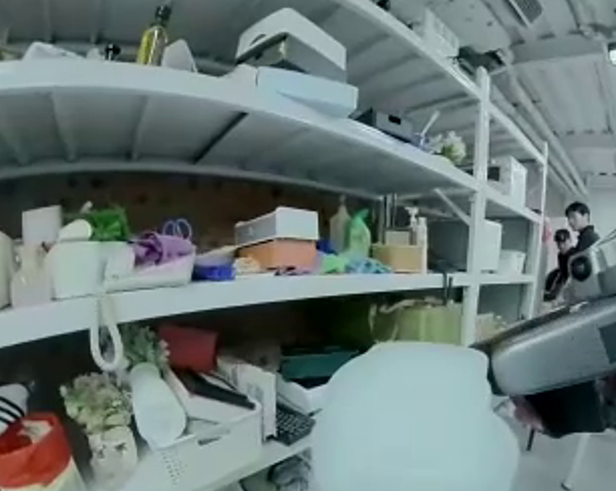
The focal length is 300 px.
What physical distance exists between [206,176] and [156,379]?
2.785 ft

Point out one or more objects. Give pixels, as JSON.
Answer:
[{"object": "domed lid", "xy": [409, 411]}]

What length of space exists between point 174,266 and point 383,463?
669 mm

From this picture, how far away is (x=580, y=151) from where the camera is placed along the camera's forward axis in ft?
10.597

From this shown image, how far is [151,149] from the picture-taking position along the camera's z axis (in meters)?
1.034

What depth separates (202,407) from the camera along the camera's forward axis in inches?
23.05

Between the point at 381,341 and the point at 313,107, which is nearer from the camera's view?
the point at 313,107

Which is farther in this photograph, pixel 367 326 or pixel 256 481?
pixel 367 326

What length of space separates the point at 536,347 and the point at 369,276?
2.563ft

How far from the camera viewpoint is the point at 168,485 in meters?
0.545

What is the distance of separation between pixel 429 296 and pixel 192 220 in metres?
1.004

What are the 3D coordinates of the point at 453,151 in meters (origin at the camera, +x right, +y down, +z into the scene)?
(0.589, -0.433, 1.248)

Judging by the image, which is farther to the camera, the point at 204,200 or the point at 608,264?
the point at 204,200

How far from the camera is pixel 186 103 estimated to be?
718 millimetres

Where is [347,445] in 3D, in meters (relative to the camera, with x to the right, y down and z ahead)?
(0.007, 0.049, 0.064)

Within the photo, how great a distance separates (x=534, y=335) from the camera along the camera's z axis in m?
0.109

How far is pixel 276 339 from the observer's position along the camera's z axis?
4.620ft

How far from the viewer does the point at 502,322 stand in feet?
4.994
